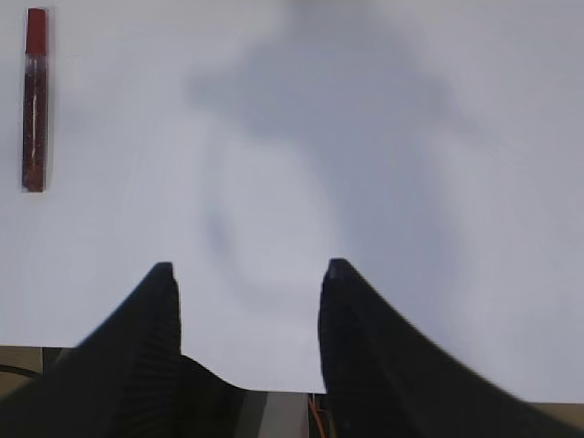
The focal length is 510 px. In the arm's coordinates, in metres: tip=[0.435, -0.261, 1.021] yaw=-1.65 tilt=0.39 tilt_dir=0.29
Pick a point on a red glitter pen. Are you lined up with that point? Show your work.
Red glitter pen: at (34, 118)
Spot straight below the gripper: (289, 183)
Offset right in the picture ~ -0.179 m
Offset up in the picture ~ 0.044 m
Picture right, in the arm's axes = (cos(yaw), sin(yaw)) = (cos(-1.65), sin(-1.65)) = (-0.079, -0.997)
Picture up, in the arm's axes = (-sin(yaw), cos(yaw)) = (0.997, -0.079)
Move = offset right * picture right + offset up * picture up = -0.179 * (-0.079, -0.997) + 0.044 * (0.997, -0.079) = (0.058, 0.175) m
Goal = tip + move = (0.435, -0.261) + (0.058, 0.175) = (0.493, -0.086) m
Length of the move = sqrt(0.058**2 + 0.175**2) = 0.184 m
Lined up (within 0.02 m)? 0.184 >= 0.02, so no
